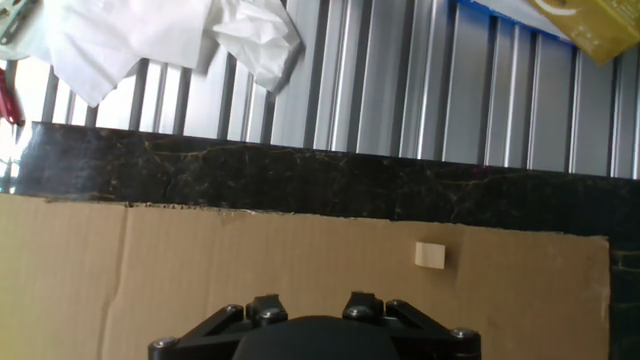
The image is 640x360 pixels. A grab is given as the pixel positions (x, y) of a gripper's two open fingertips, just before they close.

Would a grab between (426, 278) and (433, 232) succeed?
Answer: Yes

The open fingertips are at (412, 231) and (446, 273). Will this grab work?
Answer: Yes

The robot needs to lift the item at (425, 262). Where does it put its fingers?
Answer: [[403, 252], [450, 255]]

